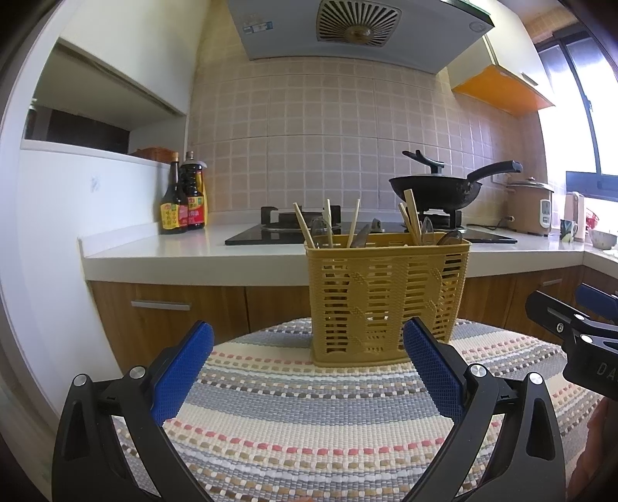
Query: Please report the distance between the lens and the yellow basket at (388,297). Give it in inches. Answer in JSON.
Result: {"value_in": 9.2}
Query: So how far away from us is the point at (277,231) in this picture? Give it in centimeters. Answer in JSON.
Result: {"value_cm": 58.3}
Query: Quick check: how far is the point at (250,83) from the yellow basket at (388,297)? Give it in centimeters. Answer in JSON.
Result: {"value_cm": 101.9}
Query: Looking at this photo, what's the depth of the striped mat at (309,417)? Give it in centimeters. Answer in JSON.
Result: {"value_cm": 18.7}
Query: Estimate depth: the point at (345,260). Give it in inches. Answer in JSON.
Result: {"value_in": 8.9}
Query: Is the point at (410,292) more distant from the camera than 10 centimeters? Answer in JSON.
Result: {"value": true}
